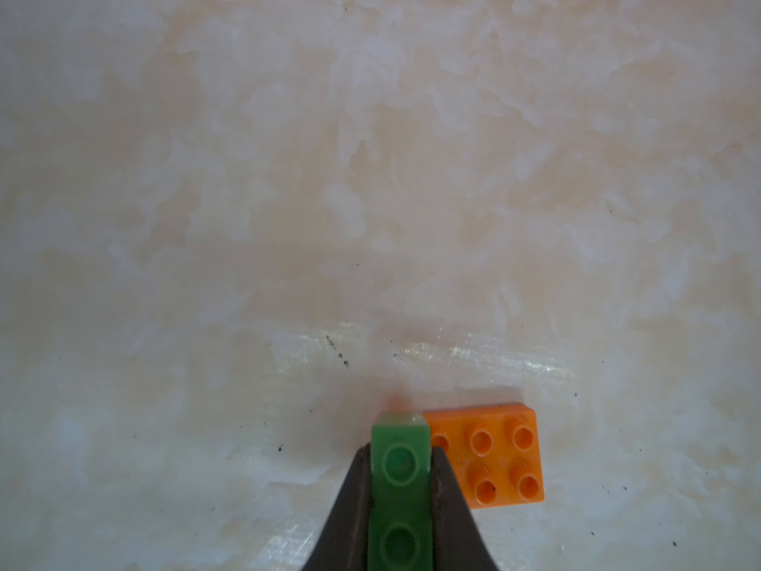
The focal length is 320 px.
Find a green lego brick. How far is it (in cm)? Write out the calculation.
Pixel: (401, 433)
Endpoints: (370, 458), (430, 458)
Span in the image = 430 - 370 = 60 px
Physical span ~ 1.4 cm
Depth = focal length * physical span / span in the image = 320 * 1.4 / 60 = 7.5 cm
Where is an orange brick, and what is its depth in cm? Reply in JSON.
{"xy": [486, 438], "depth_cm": 11.9}
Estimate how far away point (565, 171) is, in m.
0.148
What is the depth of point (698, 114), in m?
0.154
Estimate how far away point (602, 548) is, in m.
0.130
